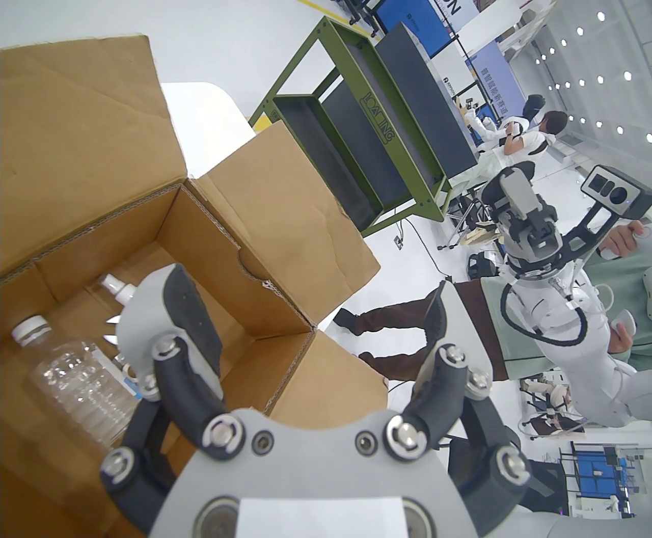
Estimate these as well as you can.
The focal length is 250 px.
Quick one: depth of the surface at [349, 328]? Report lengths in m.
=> Roughly 1.49 metres.
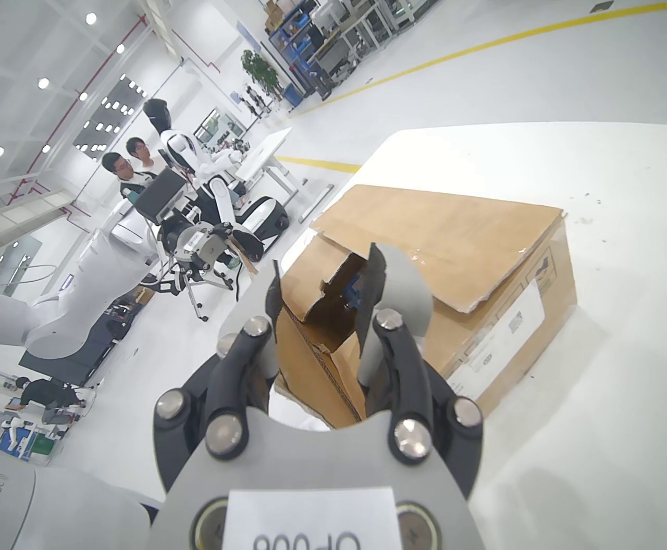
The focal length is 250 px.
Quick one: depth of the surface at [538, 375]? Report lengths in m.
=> Roughly 0.25 metres.
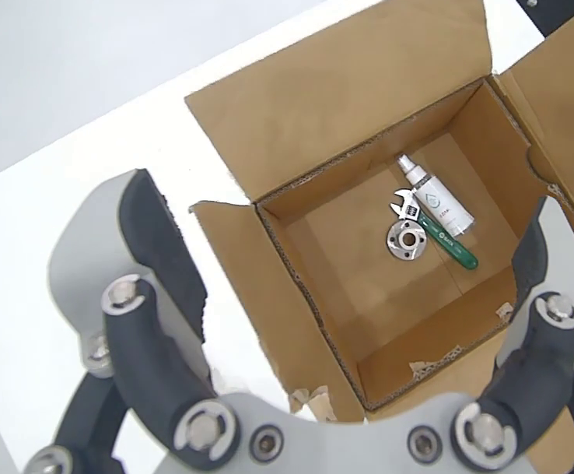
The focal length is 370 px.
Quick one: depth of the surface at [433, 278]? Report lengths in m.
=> Roughly 0.52 metres.
